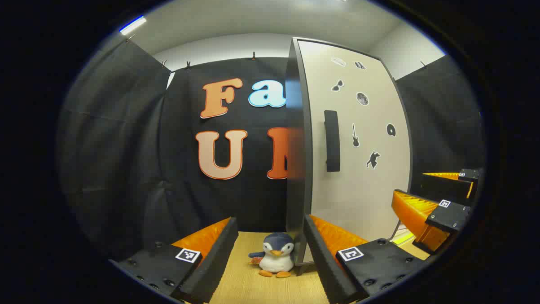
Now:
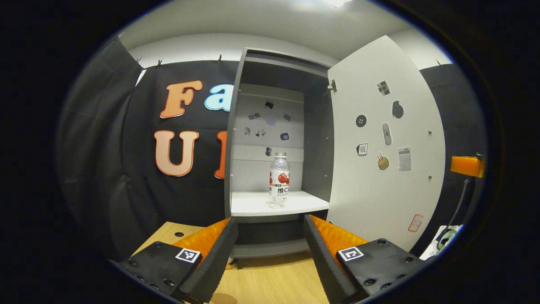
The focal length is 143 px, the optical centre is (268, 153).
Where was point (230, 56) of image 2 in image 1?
[264, 53]
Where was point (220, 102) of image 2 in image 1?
[265, 98]
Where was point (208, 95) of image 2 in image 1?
[250, 92]
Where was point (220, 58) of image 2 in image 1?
[254, 55]
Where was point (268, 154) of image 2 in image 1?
hidden
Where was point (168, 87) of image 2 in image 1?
[204, 87]
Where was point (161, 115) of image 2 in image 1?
[201, 115]
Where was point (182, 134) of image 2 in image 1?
[227, 134]
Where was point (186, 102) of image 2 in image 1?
[228, 100]
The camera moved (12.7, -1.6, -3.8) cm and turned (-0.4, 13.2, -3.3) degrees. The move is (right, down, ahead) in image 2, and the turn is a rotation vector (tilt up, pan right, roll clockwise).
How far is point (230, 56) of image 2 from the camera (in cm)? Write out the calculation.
Same point in image 1: (264, 53)
Lens distortion: too large to triangulate
Depth ≈ 87.8 cm
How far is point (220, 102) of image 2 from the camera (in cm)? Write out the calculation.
Same point in image 1: (265, 98)
Lens distortion: too large to triangulate
Depth ≈ 81.8 cm
